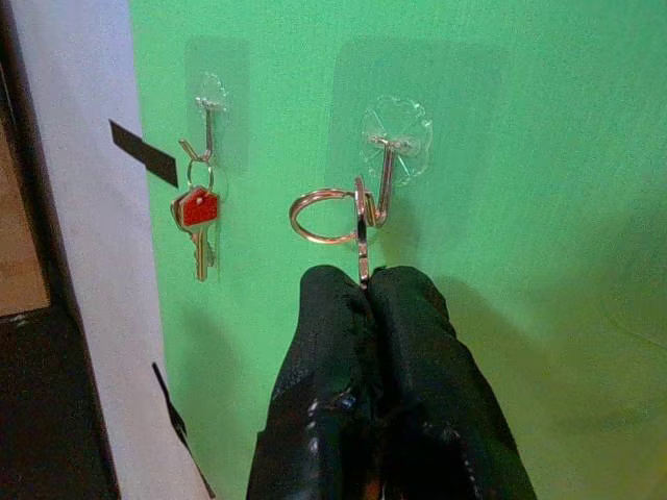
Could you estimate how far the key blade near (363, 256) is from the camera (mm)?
122 millimetres.

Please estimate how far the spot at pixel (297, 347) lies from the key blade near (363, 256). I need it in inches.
2 inches.

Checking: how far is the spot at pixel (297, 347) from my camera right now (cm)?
7 centimetres.

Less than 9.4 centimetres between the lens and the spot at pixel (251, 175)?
No.

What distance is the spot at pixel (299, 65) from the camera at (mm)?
141 millimetres.

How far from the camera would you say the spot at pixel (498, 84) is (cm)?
10 centimetres.

